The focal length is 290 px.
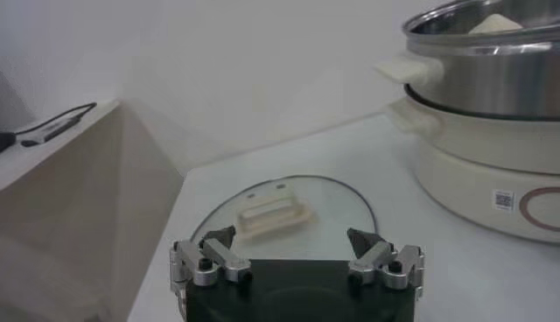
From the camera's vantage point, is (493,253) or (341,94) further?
(341,94)

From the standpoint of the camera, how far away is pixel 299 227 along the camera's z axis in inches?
16.54

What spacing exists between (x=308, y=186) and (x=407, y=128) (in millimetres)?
211

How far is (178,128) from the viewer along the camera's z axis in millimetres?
656

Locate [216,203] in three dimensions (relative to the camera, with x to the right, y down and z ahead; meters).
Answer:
(-0.121, 0.076, 0.535)

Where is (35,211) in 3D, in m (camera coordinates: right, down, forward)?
(-0.637, 0.126, 0.737)

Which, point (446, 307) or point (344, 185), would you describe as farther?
point (344, 185)

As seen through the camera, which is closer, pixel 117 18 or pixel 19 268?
pixel 117 18

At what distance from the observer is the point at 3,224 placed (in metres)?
0.750

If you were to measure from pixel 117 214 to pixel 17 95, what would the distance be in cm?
34.4

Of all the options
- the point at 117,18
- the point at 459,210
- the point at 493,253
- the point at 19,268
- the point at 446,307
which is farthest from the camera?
the point at 19,268

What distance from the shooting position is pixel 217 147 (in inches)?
26.83

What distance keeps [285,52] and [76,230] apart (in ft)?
2.365

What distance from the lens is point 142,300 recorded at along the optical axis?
0.389 metres

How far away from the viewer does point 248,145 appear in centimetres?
68.1

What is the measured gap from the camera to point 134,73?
59.6cm

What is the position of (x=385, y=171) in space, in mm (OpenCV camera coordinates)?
(172, 16, 475)

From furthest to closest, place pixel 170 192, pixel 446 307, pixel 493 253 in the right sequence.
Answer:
1. pixel 170 192
2. pixel 493 253
3. pixel 446 307

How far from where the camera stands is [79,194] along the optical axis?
723mm

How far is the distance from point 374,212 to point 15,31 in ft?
2.414

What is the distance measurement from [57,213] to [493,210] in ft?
3.050

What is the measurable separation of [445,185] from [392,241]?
9.4 cm

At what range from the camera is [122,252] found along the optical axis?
819mm
